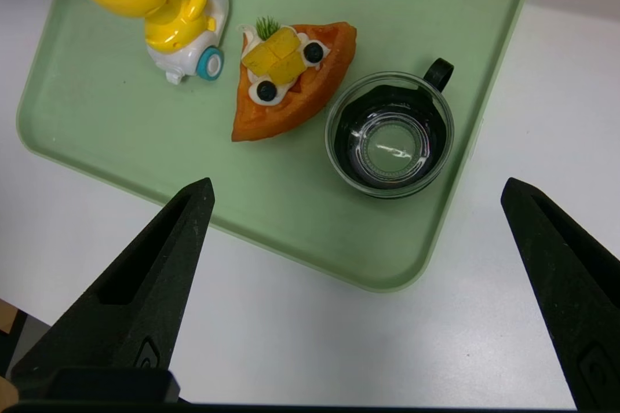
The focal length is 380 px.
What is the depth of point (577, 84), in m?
0.252
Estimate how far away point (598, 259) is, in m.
0.083
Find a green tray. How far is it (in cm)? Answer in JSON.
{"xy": [137, 130], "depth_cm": 32.4}
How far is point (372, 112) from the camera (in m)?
0.256
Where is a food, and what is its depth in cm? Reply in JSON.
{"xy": [296, 57], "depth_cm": 23.8}
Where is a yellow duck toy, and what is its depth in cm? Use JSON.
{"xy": [185, 18], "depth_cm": 26.5}
